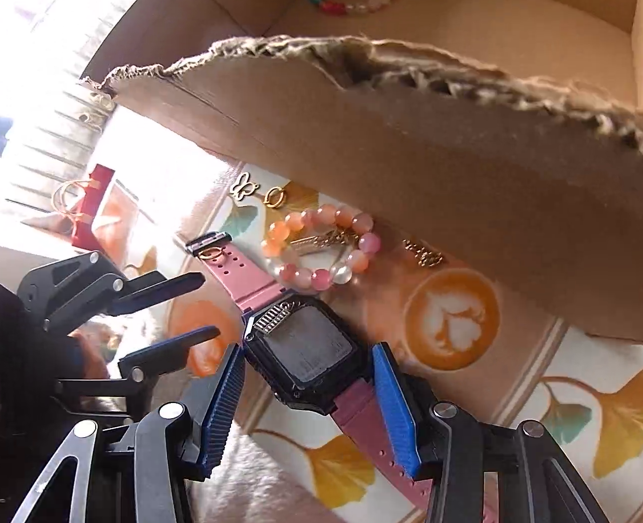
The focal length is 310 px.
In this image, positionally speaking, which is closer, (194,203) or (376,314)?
(376,314)

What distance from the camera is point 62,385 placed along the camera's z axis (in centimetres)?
12.6

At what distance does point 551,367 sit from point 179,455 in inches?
6.20

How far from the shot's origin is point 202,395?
0.284ft

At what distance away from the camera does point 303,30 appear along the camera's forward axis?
22.0 cm

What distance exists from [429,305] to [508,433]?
8.5 cm

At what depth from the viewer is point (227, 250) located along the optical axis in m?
0.187

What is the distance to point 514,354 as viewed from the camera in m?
0.123

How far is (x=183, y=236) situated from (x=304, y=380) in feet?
0.593

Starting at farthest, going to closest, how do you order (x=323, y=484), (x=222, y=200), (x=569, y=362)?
1. (x=222, y=200)
2. (x=323, y=484)
3. (x=569, y=362)

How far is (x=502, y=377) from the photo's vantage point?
0.403ft

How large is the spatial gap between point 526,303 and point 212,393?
0.144 meters

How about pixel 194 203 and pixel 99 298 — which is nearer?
pixel 99 298

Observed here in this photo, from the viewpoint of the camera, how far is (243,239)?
0.700 feet

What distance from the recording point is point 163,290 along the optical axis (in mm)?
176

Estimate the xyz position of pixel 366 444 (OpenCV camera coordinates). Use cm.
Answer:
(2.1, 8.0, 11.8)

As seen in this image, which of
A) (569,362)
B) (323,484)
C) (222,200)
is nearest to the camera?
(569,362)

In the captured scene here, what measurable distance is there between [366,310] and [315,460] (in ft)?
0.317

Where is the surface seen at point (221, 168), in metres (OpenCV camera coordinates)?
(-0.083, -0.079, 0.241)

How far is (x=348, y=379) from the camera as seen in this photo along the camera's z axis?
13.1cm

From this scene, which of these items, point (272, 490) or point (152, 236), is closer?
point (272, 490)

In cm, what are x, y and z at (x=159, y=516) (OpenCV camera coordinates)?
(-3.1, 4.8, 3.7)

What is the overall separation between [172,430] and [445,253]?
0.139 m
